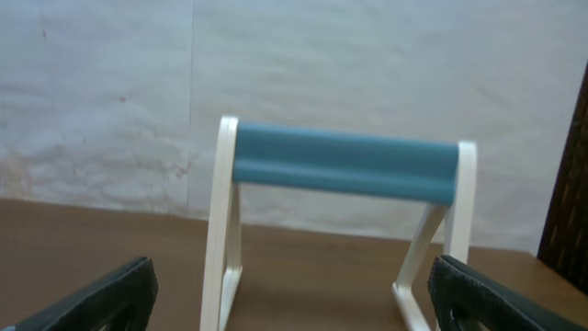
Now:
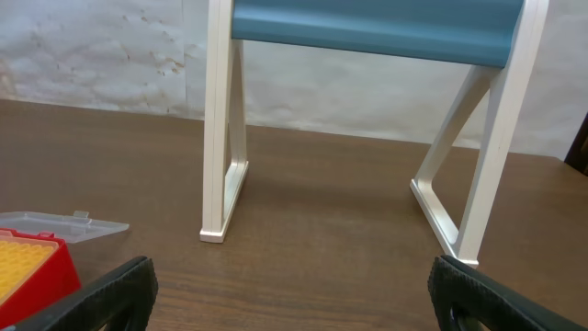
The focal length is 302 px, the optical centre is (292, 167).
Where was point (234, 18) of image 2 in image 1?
[235, 168]
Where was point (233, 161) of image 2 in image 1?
[228, 268]
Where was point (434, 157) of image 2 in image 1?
[411, 262]
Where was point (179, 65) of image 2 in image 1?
[183, 171]
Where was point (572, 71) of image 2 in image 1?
[526, 178]
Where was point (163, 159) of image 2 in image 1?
[162, 264]
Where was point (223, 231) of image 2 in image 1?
out of view
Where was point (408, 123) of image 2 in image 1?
[389, 222]
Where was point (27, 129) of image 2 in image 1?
[37, 232]
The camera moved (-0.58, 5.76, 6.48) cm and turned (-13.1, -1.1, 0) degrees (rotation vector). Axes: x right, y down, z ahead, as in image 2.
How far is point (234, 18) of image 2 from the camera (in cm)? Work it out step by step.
Same point in image 1: (235, 168)
Lens distortion: small
With the camera's turn undone = (235, 168) rotated by (13.1, 1.1, 0) degrees = (240, 98)
Disparity in y = 98 - 18 = 80 px
Pixels from centre = 98 - 167 = -69 px
Depth = (focal length · move down - pixels from centre · move ahead) / disparity = (302 · 5.76 - (-69) · 6.48) / 80 = (1739.52 - (-447.12)) / 80 = 2186.64 / 80 = 27.3 cm
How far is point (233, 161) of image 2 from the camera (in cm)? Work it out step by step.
Same point in image 1: (228, 268)
Lens distortion: small
With the camera's turn undone = (228, 268) rotated by (13.1, 1.1, 0) degrees = (237, 195)
Disparity in y = 195 - 161 = 34 px
Pixels from centre = 195 - 167 = 28 px
Depth = (focal length · move down - pixels from centre · move ahead) / disparity = (302 · 5.76 - 28 · 6.48) / 34 = (1739.52 - 181.44) / 34 = 1558.08 / 34 = 45.8 cm
